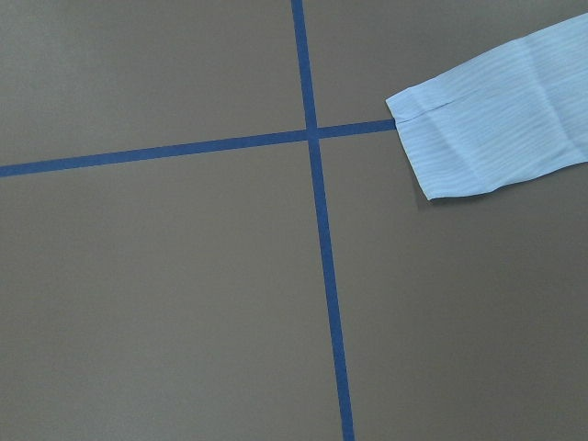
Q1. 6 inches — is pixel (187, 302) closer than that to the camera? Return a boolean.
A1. False

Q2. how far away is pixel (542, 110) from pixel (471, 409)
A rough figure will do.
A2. 11 inches

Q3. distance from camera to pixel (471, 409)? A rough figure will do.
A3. 15 inches

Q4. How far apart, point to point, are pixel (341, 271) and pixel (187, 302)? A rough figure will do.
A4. 5 inches

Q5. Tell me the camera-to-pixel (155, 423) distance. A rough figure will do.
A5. 15 inches

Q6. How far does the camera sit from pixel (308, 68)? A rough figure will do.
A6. 15 inches

